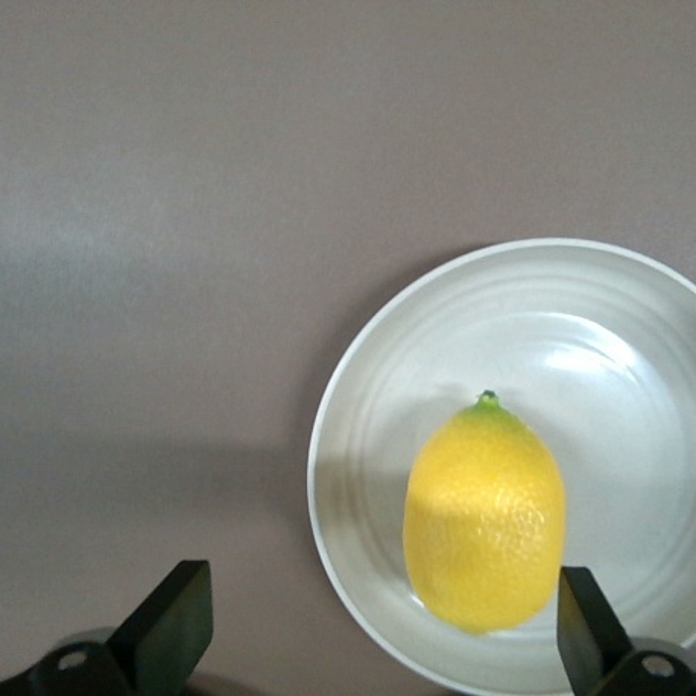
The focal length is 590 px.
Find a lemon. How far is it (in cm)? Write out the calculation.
Pixel: (484, 531)
Edge pixels: (484, 392), (484, 631)
Span in pixels = 631 - 392 = 239 px
Real span ~ 8.8 cm
Distance = focal length * real span / span in pixels = 590 * 8.8 / 239 = 21.7 cm
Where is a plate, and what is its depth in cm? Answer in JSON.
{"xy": [622, 363], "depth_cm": 25.1}
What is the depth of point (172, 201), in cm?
24.3
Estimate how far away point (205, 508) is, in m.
0.260
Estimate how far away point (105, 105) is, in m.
0.237
